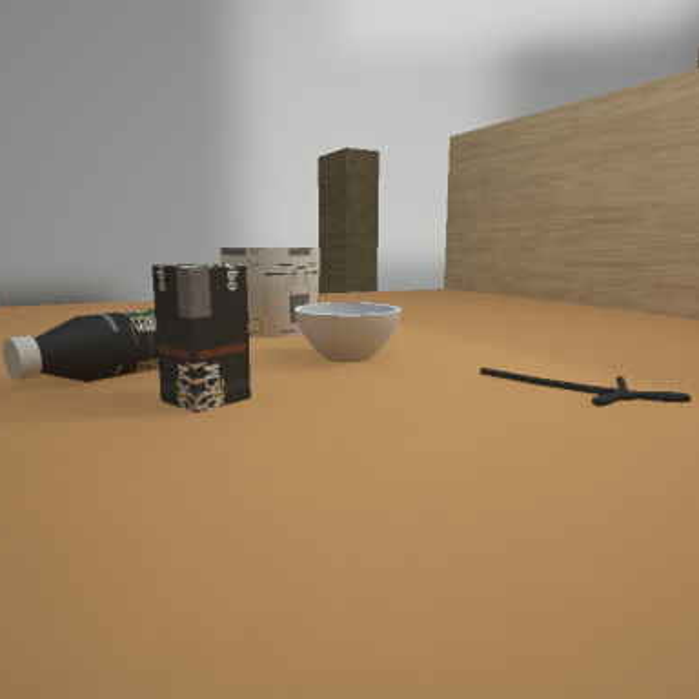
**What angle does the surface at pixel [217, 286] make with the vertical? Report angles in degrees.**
0

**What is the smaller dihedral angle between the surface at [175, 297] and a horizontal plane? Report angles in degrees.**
90

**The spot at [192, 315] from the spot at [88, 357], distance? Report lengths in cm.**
11.8

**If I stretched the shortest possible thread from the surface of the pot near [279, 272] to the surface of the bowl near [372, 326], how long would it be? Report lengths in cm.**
7.5

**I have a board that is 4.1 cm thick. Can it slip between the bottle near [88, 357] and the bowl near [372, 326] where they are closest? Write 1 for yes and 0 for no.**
1

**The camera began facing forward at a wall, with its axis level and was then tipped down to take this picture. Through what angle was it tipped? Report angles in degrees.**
11

